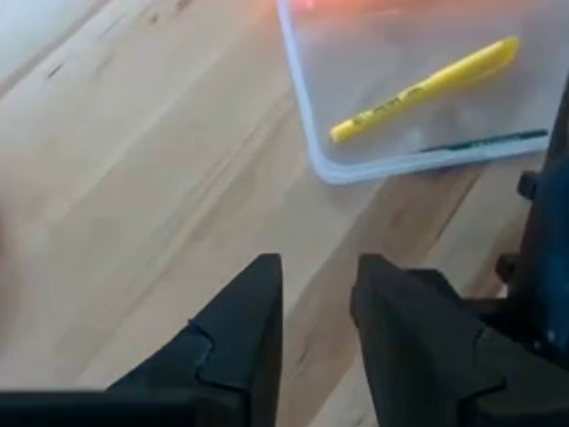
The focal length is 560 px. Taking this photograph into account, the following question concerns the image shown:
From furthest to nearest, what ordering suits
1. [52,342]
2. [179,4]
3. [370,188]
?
[179,4], [370,188], [52,342]

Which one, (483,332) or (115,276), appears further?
(115,276)

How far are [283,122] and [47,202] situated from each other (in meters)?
0.150

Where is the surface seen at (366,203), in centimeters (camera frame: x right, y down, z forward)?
(4.9, -0.6, 33.6)

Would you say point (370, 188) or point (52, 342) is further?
point (370, 188)

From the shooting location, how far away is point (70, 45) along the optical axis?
14.31 inches

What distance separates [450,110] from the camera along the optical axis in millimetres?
356

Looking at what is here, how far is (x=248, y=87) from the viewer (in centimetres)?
35.9

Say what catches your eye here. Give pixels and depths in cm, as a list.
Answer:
- supply box (443,70): 35.6 cm

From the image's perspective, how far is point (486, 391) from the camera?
6.1cm

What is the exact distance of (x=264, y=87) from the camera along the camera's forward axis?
1.179 feet

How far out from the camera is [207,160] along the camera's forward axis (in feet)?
1.119

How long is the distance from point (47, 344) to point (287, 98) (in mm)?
201

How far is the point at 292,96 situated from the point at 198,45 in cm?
7.2

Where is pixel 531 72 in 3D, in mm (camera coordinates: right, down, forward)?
(162, -93, 367)

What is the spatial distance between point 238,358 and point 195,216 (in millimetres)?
267

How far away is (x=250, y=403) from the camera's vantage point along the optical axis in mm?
67

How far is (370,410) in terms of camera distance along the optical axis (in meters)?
0.299
